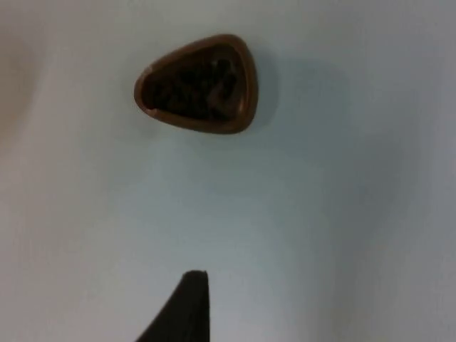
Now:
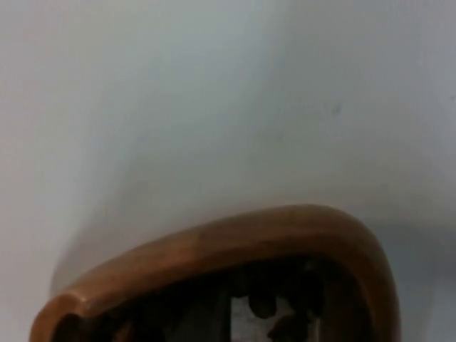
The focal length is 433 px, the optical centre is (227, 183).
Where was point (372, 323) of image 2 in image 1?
[248, 65]
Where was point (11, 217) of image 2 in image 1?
[125, 40]
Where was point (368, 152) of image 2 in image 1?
[256, 17]
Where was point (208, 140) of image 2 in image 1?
[197, 12]
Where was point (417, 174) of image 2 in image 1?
[274, 26]
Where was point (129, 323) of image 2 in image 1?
[165, 65]
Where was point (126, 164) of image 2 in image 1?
[167, 21]
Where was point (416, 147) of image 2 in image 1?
[273, 15]
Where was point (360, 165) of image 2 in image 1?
[253, 22]
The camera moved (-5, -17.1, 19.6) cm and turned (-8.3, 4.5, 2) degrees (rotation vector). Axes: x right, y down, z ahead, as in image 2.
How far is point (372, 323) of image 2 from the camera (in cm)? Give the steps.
Same point in image 1: (248, 65)
Lens distortion: small
Corrected for the turn = (248, 65) rotated by (8.3, -4.5, -2) degrees = (209, -6)
Disparity in y = -6 − 323 = -329 px
Pixels from centre = -6 − 183 = -189 px
Depth = (focal length × move down − pixels from centre × move ahead) ÷ disparity = (433 × (-17.1) − (-189) × 19.6) ÷ (-329) = (-7404.3 − (-3704.4)) ÷ (-329) = -3699.9 ÷ (-329) = 11.2 cm
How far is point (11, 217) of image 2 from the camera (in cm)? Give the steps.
Same point in image 1: (125, 40)
Lens distortion: small
Corrected for the turn = (125, 40) rotated by (8.3, -4.5, -2) degrees = (74, -33)
Disparity in y = -33 − 217 = -250 px
Pixels from centre = -33 − 183 = -216 px
Depth = (focal length × move down − pixels from centre × move ahead) ÷ disparity = (433 × (-17.1) − (-216) × 19.6) ÷ (-250) = (-7404.3 − (-4233.6)) ÷ (-250) = -3170.7 ÷ (-250) = 12.7 cm
